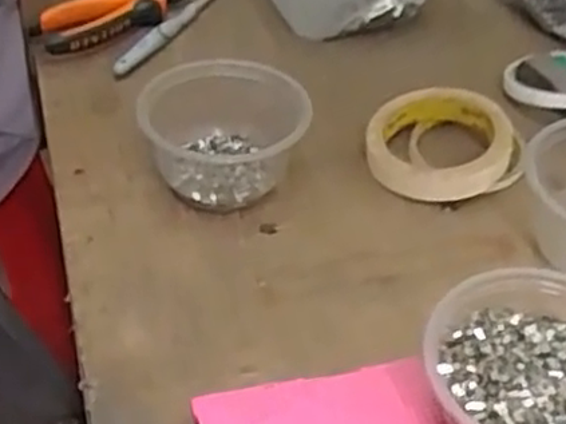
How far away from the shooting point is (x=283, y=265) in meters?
0.56

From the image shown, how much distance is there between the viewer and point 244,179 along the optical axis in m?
0.60

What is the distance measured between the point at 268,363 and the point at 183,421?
0.07m

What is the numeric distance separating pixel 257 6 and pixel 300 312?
1.124 ft

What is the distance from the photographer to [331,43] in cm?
75.8

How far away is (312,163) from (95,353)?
21.1 cm

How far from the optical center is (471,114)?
0.65m

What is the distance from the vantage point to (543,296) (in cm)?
47.3

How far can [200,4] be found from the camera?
2.532 ft

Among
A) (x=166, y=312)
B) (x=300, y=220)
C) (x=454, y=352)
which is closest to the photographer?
(x=454, y=352)

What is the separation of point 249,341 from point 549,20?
0.41 m

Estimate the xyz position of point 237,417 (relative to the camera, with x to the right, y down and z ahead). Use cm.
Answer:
(-2.5, 11.2, 46.5)

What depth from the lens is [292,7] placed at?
2.471ft

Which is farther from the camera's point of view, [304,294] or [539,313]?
[304,294]

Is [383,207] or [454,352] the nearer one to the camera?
[454,352]

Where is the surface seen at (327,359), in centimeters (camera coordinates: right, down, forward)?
(2.6, 8.9, 52.6)

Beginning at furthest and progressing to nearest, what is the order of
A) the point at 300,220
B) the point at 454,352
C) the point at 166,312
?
the point at 300,220 → the point at 166,312 → the point at 454,352

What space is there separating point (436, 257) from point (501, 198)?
74mm

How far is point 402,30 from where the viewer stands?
2.513 feet

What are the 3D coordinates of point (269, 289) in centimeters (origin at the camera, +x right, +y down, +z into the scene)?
(-0.9, 4.9, 54.8)

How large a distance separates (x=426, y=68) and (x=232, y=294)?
0.27 meters

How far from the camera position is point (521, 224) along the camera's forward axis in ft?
1.93

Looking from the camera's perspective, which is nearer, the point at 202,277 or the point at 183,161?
the point at 202,277
